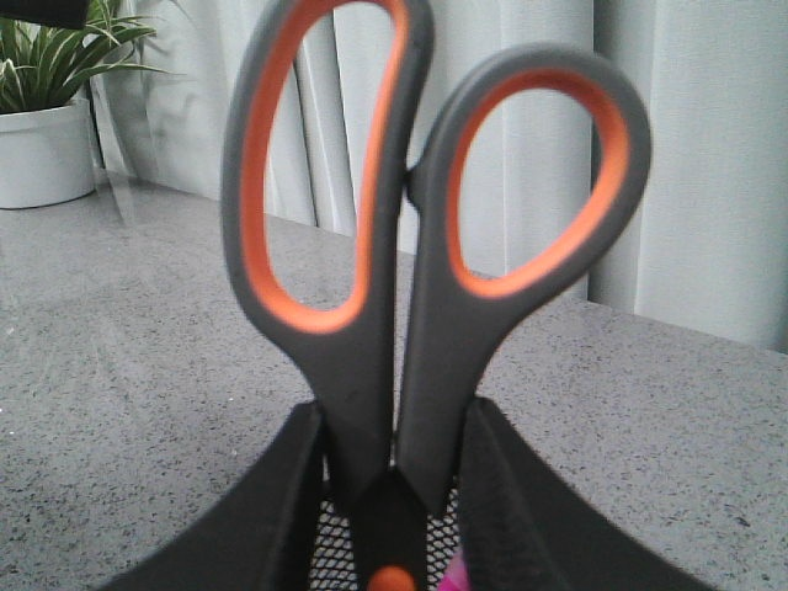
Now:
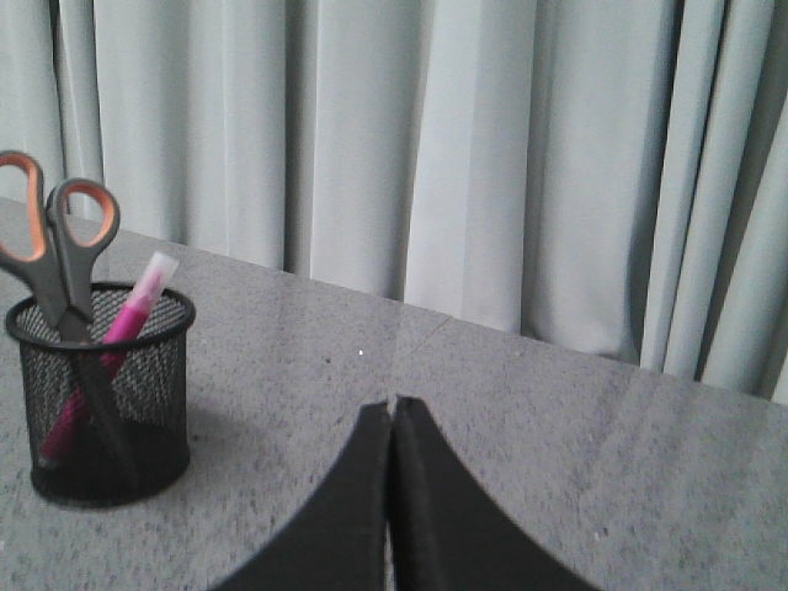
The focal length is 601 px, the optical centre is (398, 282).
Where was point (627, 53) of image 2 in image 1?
out of view
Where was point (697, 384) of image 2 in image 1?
out of view
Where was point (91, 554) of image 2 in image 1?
out of view
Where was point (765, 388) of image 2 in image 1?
out of view
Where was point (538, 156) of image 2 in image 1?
out of view
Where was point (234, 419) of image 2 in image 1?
out of view
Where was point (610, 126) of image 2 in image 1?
out of view
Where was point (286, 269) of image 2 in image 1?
[589, 300]
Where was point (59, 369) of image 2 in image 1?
out of view
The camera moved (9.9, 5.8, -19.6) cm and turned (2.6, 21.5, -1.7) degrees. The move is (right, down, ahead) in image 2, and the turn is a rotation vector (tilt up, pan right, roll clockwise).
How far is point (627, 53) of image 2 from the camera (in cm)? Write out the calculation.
Same point in image 1: out of view, so can't triangulate
Depth by eye ≈ 53.8 cm
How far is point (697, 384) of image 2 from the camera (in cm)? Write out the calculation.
Same point in image 1: out of view, so can't triangulate
Depth by eye ≈ 54.3 cm
